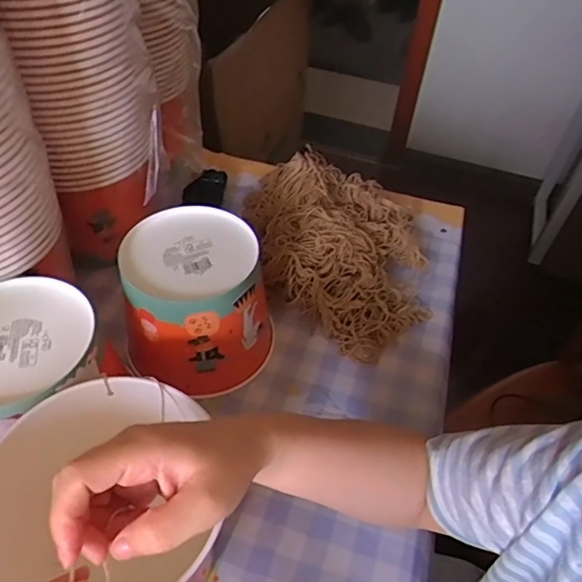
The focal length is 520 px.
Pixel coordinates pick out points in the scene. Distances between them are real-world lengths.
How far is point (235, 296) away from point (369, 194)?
0.319 metres

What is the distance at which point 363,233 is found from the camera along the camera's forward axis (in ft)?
2.116

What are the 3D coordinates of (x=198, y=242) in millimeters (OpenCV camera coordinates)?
(-92, -48, 513)

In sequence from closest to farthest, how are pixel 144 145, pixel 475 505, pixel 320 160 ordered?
pixel 475 505 → pixel 144 145 → pixel 320 160

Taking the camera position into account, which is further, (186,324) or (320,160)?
(320,160)

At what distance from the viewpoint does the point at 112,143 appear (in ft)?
1.759

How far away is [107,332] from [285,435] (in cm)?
35.7

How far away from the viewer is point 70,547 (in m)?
0.230

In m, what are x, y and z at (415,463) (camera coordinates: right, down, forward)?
(0.094, 0.131, 0.394)

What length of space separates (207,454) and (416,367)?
0.359 m

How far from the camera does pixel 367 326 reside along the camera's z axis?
0.595m

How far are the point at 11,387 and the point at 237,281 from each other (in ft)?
0.660

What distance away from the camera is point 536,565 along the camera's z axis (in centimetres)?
34.0

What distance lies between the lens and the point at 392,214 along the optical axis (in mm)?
700

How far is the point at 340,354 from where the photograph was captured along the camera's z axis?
584 millimetres

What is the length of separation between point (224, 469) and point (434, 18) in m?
1.464

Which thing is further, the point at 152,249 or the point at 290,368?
the point at 290,368

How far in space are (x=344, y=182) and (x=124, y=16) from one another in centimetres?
36.4

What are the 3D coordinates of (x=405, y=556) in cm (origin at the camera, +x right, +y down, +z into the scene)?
(9.8, 22.9, 44.8)

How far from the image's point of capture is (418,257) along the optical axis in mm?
657

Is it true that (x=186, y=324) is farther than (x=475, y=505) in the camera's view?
Yes

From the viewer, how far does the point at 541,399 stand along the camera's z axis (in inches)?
35.87

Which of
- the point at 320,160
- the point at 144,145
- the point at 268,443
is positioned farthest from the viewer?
the point at 320,160
